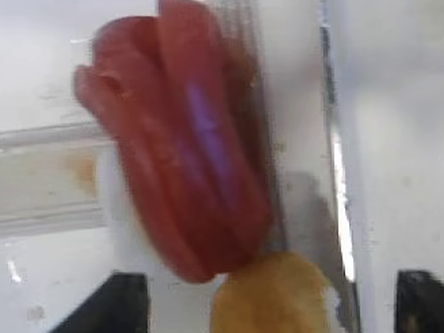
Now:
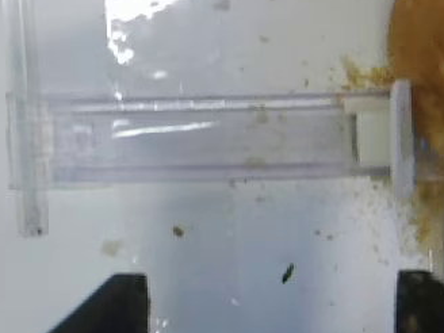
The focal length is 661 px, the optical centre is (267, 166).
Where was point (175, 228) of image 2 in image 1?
out of view
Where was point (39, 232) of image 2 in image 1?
out of view
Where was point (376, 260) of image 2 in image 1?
out of view
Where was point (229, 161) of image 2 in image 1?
out of view
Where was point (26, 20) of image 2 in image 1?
out of view
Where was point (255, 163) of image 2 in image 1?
out of view
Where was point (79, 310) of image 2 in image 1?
on the gripper
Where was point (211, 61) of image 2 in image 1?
out of view
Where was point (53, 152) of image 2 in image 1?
out of view
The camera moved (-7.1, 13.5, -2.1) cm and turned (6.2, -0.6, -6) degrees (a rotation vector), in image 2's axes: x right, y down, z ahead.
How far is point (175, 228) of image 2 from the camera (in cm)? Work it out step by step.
In image 1: out of view, so can't triangulate
Estimated depth ≈ 27.0 cm
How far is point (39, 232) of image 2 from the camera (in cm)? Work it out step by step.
In image 1: out of view, so can't triangulate
Estimated depth ≈ 27.2 cm
